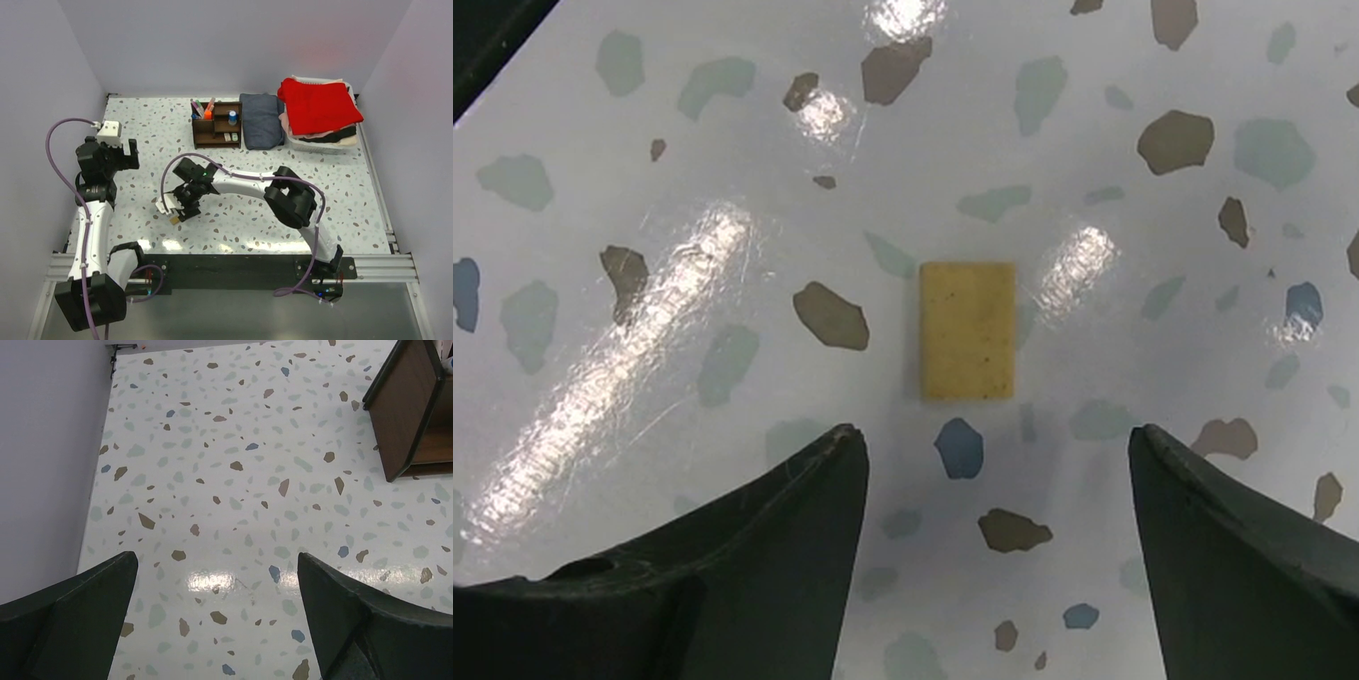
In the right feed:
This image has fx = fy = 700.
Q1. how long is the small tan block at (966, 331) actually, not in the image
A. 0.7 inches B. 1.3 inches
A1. B

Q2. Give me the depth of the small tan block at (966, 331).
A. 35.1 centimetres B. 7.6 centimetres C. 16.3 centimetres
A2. C

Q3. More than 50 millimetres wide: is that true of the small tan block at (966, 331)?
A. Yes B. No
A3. B

